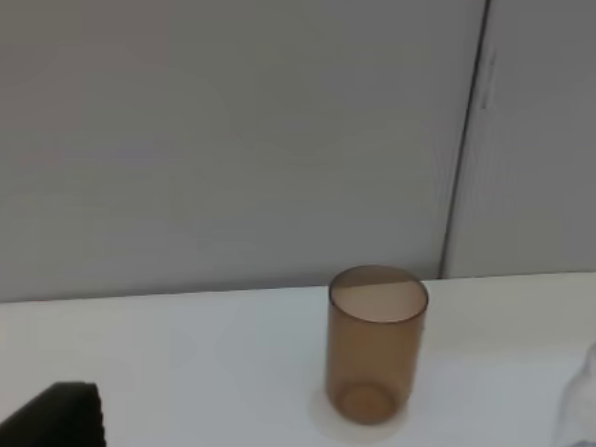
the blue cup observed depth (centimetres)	can't see any blue cup
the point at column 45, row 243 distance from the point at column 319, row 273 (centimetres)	22.4
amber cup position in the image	column 377, row 344
